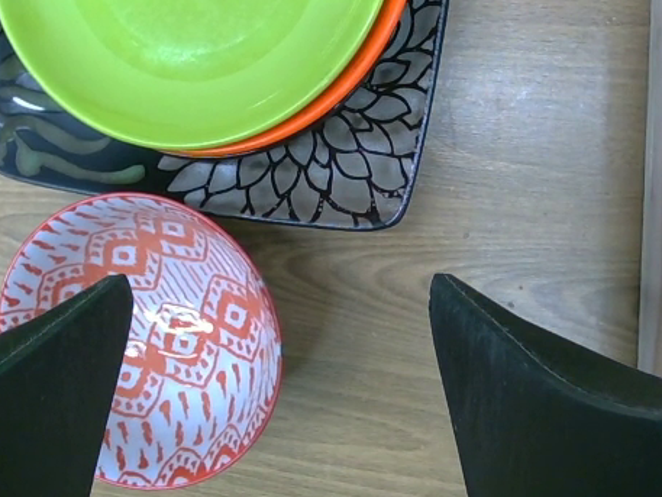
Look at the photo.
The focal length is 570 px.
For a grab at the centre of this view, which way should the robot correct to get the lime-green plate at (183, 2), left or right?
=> left
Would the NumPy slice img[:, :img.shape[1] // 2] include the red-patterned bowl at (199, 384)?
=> yes
